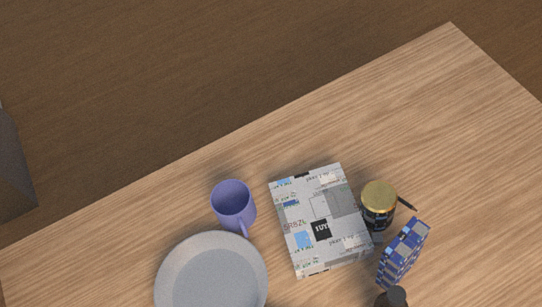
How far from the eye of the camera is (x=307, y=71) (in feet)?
8.090

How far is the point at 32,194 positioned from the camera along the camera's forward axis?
2236 millimetres

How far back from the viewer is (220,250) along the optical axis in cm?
106.0

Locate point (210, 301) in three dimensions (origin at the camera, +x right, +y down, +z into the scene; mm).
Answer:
(-128, 311, 1005)

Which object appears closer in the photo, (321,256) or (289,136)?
(321,256)

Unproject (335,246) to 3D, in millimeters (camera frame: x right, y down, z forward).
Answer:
(133, 189, 977)

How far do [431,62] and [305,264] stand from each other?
25.89 inches

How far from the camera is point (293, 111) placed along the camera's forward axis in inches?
48.65

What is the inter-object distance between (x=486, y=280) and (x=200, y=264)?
598 mm

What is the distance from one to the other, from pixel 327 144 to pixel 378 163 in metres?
0.131

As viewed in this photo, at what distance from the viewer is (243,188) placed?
107.2 cm

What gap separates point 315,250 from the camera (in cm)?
97.7

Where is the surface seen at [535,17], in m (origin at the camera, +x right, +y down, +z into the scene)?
(1.366, -0.703, 2.464)

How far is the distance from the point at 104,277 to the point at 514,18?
2.374 m

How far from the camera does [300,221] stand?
3.327 ft

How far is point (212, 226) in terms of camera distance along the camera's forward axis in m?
1.098

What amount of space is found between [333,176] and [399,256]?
0.908 ft

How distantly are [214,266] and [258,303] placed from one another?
0.440ft

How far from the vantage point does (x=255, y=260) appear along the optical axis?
1017mm
